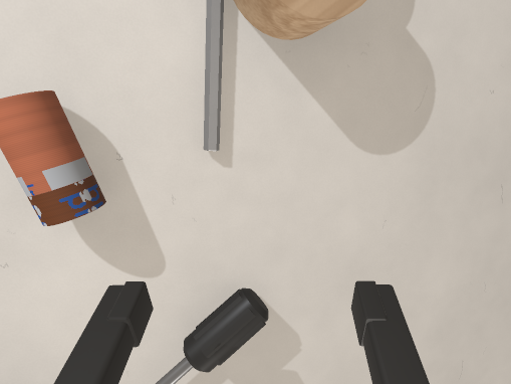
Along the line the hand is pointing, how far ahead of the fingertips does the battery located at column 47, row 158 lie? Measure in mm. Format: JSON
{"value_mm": 34}
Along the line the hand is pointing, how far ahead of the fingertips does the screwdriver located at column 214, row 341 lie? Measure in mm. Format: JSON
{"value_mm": 22}
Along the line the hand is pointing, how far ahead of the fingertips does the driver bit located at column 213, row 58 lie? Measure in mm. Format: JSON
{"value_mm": 83}
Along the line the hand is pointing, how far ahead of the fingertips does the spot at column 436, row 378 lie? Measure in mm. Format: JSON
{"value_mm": 66}
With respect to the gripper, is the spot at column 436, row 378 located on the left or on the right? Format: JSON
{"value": "right"}
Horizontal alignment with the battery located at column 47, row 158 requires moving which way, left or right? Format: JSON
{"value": "left"}
